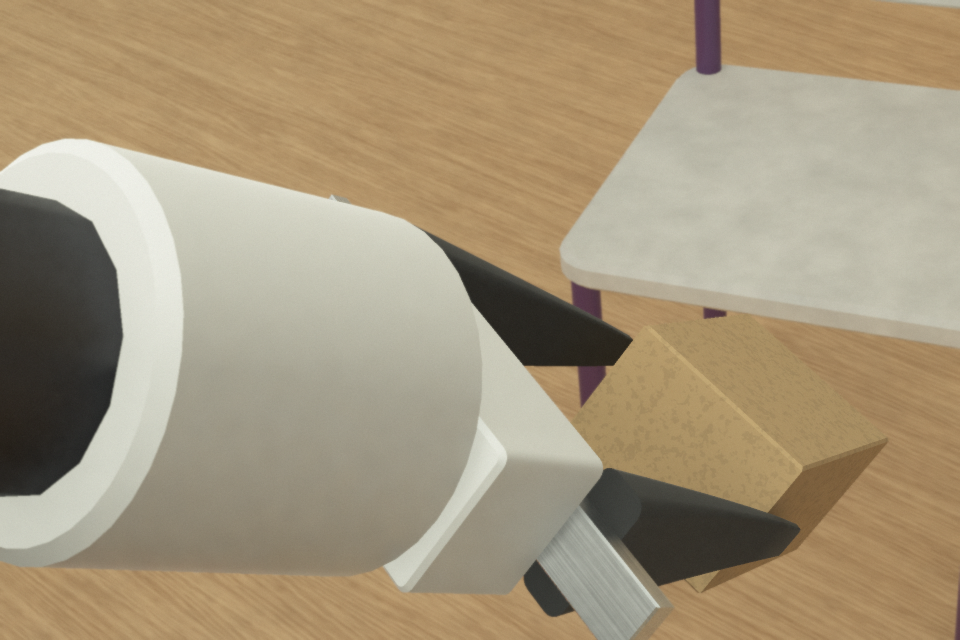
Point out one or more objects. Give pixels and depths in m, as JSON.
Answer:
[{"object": "box", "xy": [729, 423], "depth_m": 0.441}]

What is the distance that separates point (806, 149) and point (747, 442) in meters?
1.444

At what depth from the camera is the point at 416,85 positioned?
3.035m

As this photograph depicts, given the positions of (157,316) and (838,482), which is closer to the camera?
(157,316)

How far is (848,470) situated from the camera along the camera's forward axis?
0.478 m

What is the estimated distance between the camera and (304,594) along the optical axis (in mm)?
2052

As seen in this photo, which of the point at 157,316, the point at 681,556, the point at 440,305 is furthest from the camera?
the point at 681,556

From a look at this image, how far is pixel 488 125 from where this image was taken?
2.900m

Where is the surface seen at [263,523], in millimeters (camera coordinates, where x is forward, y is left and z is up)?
(322, 38, -36)

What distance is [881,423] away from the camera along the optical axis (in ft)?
7.230

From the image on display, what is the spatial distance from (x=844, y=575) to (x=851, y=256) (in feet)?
1.527

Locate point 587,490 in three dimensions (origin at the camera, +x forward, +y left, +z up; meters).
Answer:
(0.372, -0.022, -0.034)

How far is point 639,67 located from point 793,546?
8.417ft

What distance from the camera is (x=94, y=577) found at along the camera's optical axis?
2.109 m

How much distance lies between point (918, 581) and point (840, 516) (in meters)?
0.131

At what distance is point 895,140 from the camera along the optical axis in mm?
1842

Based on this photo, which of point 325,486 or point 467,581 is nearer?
point 325,486

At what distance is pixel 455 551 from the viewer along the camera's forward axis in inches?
14.15
